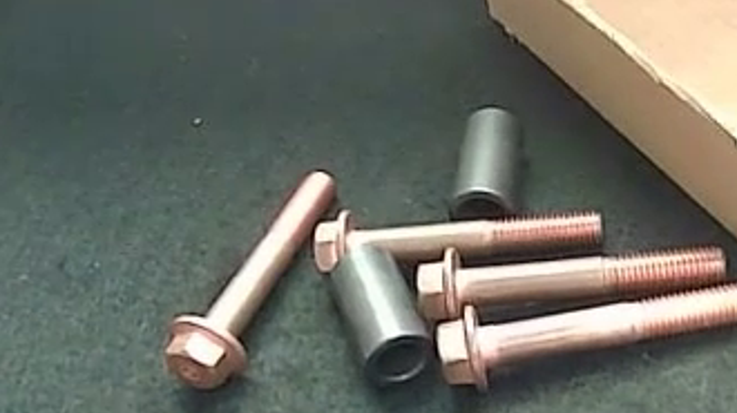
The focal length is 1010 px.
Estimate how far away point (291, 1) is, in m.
0.377
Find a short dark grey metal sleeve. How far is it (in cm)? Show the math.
Location: (387, 331)
Edge pixels: (352, 247), (407, 379)
Size in pixels = sqrt((407 - 352)**2 + (379 - 247)**2) = 143 px
Real size ~ 3.7 cm
Depth = focal length * real size / size in pixels = 1010 * 3.7 / 143 = 26.1 cm
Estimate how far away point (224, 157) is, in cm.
32.6
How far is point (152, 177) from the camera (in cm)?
32.6
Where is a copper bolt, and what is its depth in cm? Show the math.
Location: (472, 349)
Edge pixels: (438, 351), (723, 327)
Size in pixels = sqrt((723 - 438)**2 + (351 - 327)**2) = 286 px
Real size ~ 7.0 cm
Depth = focal length * real size / size in pixels = 1010 * 7.0 / 286 = 24.7 cm
